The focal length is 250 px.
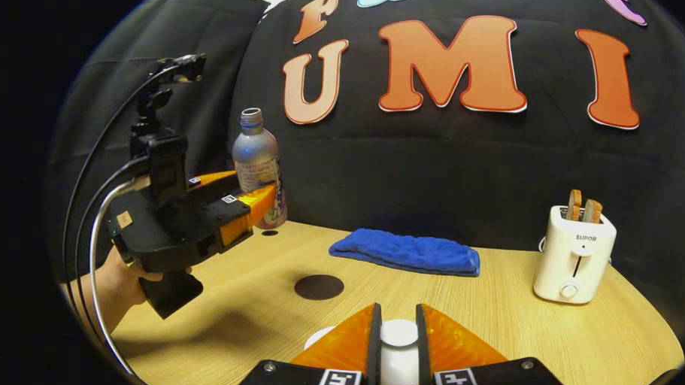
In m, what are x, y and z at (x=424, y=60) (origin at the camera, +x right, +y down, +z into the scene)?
(0.186, -0.388, 0.502)

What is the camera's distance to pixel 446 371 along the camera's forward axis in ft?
0.202

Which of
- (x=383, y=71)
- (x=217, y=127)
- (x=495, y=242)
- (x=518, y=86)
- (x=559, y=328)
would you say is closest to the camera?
(x=559, y=328)

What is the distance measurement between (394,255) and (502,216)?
28.3 centimetres

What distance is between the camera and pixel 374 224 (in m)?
0.696

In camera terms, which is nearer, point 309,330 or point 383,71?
point 309,330

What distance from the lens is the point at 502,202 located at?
469 mm

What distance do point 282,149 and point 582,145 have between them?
36.23 inches

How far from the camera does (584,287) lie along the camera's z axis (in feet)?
0.638

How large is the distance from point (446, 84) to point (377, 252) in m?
0.485

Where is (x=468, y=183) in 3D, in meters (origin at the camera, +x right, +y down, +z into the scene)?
(0.295, -0.026, 0.512)

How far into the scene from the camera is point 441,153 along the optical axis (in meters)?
0.535

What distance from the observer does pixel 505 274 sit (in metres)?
0.387

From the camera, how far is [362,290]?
416 millimetres

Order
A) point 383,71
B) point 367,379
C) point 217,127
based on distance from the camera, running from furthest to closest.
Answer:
point 217,127 > point 383,71 > point 367,379

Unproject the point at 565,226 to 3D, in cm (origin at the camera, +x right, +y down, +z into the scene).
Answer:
(32.6, 5.6, 23.8)

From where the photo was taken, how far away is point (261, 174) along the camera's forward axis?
290 mm

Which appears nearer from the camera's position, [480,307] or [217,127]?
[480,307]

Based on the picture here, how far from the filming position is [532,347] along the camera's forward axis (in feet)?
0.568

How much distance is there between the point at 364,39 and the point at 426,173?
0.504 meters

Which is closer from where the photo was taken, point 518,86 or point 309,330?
point 309,330

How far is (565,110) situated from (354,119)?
0.547 meters

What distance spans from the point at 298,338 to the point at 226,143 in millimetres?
1058
